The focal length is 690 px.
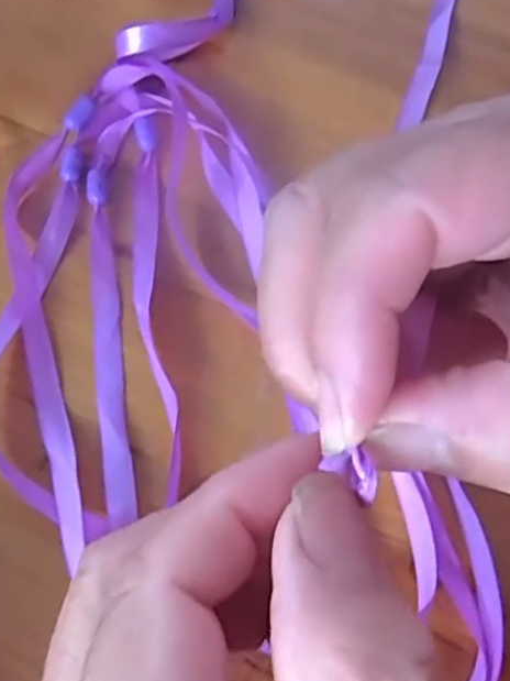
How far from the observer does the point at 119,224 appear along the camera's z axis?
271mm

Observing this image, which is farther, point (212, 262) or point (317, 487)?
point (212, 262)

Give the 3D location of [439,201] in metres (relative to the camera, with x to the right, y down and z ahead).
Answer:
(0.028, -0.022, 0.107)

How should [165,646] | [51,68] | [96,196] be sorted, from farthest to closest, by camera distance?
[51,68] > [96,196] > [165,646]

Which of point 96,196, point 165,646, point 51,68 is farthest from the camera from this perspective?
point 51,68

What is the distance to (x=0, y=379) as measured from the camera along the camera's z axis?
0.791 feet

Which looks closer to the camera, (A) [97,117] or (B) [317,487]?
(B) [317,487]

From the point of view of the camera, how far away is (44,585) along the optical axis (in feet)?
0.72

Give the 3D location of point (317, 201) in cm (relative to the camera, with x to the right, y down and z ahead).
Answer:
(1.1, -2.5, 12.5)

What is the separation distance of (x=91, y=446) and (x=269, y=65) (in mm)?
184

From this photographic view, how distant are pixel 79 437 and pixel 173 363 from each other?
42 millimetres

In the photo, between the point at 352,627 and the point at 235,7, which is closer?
the point at 352,627

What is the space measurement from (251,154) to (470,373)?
0.18 metres

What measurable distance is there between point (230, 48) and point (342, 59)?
0.05 m

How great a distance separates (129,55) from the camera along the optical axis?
10.96 inches

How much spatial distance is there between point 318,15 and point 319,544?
277mm

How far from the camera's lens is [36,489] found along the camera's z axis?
0.23 metres

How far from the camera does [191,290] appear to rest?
260 millimetres

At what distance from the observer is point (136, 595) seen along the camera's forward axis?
105mm

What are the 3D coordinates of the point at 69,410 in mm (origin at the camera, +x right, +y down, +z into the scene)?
(-64, 24, 240)

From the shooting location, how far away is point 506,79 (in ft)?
1.02

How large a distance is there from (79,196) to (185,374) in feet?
0.28

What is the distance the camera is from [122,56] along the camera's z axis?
28.0 cm
